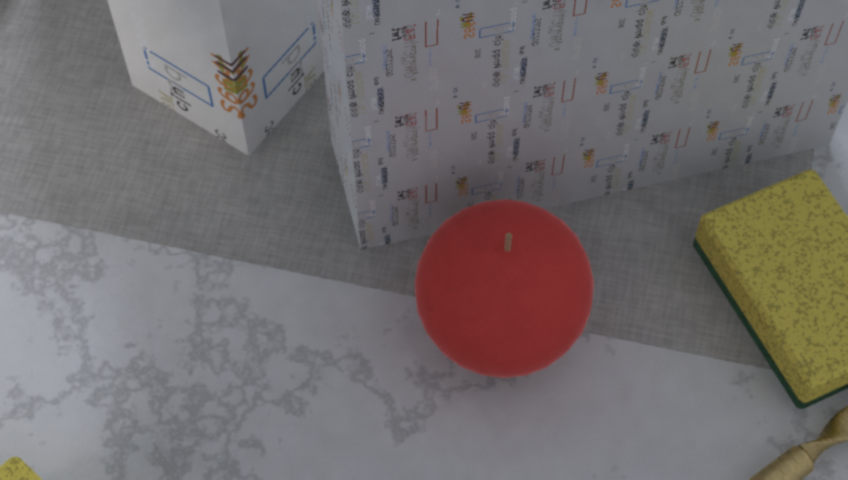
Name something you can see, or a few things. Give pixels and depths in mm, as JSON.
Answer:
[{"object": "sponge", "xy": [786, 280], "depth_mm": 632}]

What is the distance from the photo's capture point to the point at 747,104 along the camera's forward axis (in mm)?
642

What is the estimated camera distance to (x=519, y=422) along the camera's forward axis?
2.064ft

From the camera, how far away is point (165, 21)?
635mm

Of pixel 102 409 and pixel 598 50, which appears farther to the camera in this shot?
pixel 102 409

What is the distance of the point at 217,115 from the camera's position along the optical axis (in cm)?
67.7

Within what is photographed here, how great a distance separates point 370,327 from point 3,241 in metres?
0.167

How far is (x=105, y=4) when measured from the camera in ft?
2.405

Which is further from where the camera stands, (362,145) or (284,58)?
(284,58)

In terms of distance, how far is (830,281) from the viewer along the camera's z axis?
2.071 ft

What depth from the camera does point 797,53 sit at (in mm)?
617

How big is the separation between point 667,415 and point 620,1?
0.584 feet

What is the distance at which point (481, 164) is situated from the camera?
24.80 inches

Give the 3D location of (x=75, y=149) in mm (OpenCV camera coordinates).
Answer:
(-158, -41, 693)

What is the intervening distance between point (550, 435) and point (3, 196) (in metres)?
0.265

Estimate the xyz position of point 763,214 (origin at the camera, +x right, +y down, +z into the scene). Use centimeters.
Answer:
(14.4, -1.1, 64.7)

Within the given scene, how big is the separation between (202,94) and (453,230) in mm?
140

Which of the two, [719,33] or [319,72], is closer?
[719,33]
